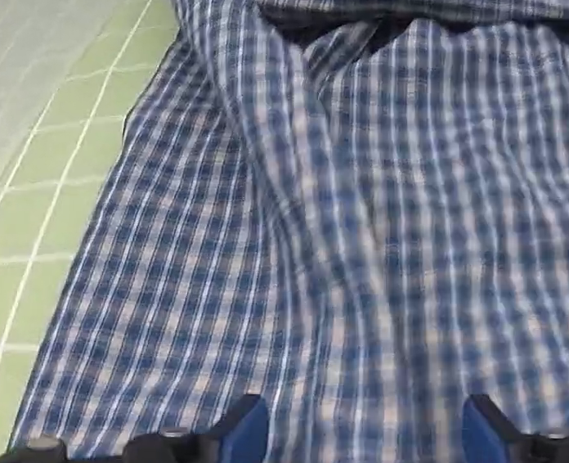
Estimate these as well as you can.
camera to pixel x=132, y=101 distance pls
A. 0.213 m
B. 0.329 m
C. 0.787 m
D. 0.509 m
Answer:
B. 0.329 m
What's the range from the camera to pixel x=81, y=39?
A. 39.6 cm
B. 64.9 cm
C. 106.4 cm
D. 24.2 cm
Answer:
A. 39.6 cm
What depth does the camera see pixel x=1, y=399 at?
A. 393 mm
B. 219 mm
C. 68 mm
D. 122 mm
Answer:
B. 219 mm
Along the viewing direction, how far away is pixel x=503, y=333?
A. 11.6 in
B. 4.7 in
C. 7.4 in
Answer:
C. 7.4 in
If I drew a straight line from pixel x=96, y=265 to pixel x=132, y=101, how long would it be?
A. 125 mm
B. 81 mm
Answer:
A. 125 mm
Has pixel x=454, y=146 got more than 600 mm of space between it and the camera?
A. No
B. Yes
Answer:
A. No
